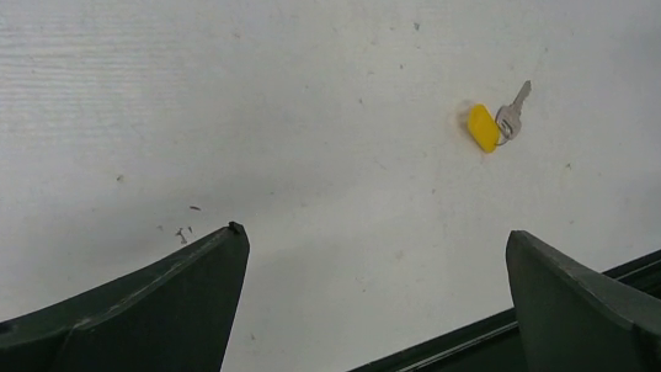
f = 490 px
In the approach direction, what's the distance between the fingertips and the small silver key (centimeters)? A rough figure will do.
=> 20
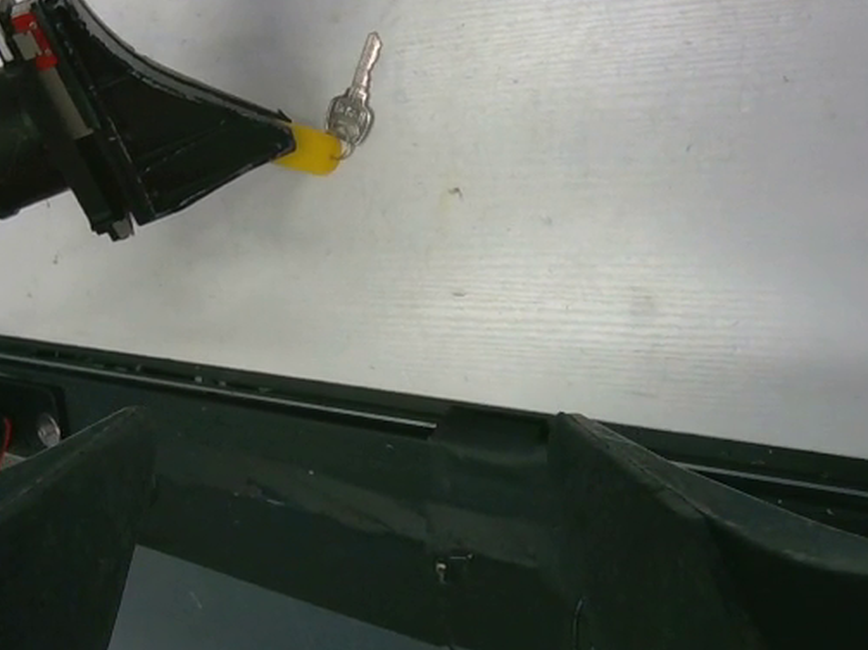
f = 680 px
In the approach direction, what's the distance between the fingertips and the small silver key (centimeters)? A rough figure will do.
=> 22
